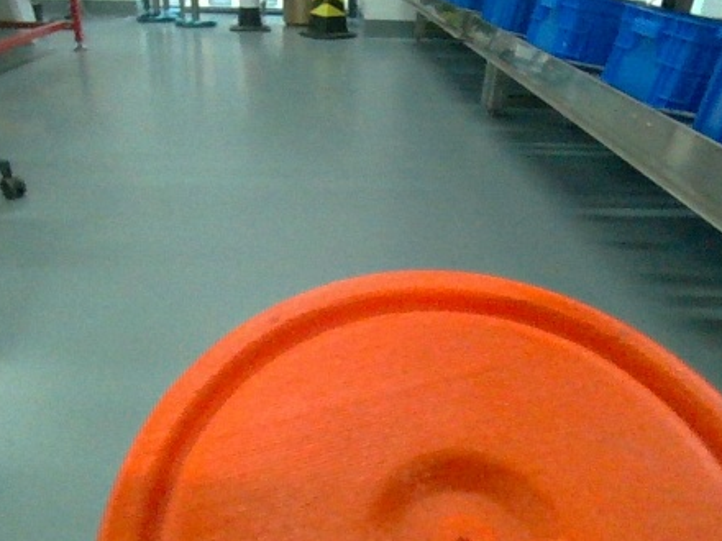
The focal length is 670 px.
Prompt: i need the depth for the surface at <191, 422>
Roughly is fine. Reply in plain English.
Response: Somewhere near 8 centimeters.

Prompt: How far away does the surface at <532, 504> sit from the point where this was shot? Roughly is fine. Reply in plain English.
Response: About 8 centimeters.

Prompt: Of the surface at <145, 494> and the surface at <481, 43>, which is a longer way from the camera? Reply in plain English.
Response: The surface at <481, 43> lies farther out.

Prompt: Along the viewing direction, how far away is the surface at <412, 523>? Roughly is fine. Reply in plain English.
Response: Looks like 8 centimeters.

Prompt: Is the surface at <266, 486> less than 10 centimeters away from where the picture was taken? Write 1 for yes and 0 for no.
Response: 1

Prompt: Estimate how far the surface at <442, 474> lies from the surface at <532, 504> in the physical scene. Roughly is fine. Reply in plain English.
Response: Estimated: 1 centimeter.

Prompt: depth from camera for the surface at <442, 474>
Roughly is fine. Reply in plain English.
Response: Looks like 8 centimeters.

